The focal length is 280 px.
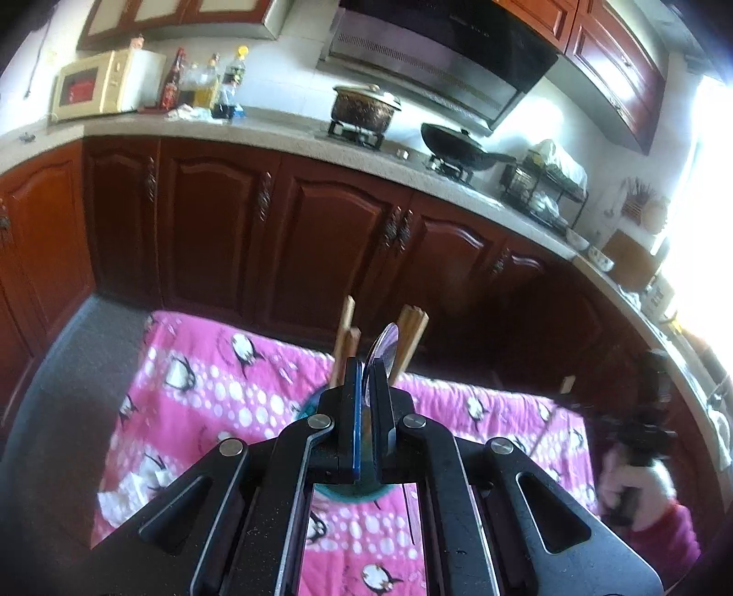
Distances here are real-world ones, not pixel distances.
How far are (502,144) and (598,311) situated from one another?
0.94 m

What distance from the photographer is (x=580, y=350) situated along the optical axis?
2.820 feet

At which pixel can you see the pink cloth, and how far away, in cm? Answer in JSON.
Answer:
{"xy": [206, 394], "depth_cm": 31.9}

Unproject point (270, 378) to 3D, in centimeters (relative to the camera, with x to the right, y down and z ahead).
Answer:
(-12.8, 10.9, 36.8)

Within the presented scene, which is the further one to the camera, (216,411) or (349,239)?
(349,239)

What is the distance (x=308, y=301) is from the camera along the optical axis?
3.297ft

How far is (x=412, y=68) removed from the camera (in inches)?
35.34

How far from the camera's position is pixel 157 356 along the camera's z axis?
326 mm

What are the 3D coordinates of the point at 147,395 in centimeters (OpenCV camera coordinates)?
(-29.7, 13.2, 29.0)

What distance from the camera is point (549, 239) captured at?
0.91 m

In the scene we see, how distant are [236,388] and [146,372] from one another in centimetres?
14.4

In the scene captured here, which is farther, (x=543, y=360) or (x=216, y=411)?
(x=543, y=360)

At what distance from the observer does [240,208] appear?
765 millimetres

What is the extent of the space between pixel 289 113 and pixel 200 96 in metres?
0.44

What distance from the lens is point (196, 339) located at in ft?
1.16

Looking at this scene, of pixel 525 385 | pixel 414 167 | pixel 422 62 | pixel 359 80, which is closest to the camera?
pixel 414 167

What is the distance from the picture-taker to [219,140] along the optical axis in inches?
24.43

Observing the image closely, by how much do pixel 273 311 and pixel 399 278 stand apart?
0.48 meters
